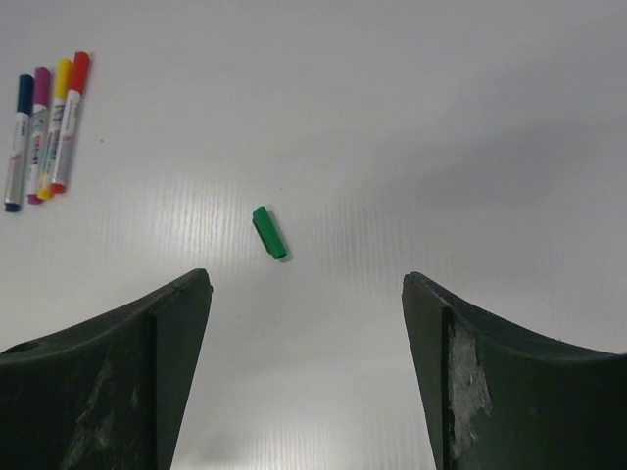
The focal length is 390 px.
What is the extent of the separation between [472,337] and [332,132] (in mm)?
245

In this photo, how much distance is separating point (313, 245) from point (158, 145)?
17.0 cm

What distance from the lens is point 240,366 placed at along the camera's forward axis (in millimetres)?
282

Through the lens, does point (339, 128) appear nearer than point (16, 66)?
Yes

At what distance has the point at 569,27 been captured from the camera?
0.935 feet

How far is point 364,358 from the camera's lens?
0.871 feet

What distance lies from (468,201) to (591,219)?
0.259 feet

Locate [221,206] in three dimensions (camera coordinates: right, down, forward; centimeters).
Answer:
(-8.0, -2.1, 31.3)

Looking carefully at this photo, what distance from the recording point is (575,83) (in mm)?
276

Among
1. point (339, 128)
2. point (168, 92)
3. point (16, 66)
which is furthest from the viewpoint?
point (16, 66)

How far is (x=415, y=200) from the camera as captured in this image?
0.924 feet

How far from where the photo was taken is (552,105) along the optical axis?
0.276 m

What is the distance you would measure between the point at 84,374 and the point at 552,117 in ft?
1.024

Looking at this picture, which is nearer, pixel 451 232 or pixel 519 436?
pixel 519 436

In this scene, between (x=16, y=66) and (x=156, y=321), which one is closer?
(x=156, y=321)

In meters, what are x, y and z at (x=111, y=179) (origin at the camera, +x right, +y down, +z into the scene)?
(-0.187, -0.047, 0.342)

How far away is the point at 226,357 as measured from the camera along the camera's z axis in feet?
0.937

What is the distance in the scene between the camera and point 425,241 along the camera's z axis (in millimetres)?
274

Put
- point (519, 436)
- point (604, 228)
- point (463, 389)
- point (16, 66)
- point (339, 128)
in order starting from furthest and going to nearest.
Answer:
1. point (16, 66)
2. point (339, 128)
3. point (604, 228)
4. point (463, 389)
5. point (519, 436)

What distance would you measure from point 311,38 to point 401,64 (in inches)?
3.25

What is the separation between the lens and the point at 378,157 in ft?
0.966

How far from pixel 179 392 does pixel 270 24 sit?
1.066ft

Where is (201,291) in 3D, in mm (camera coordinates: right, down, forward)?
(-42, 21, 136)
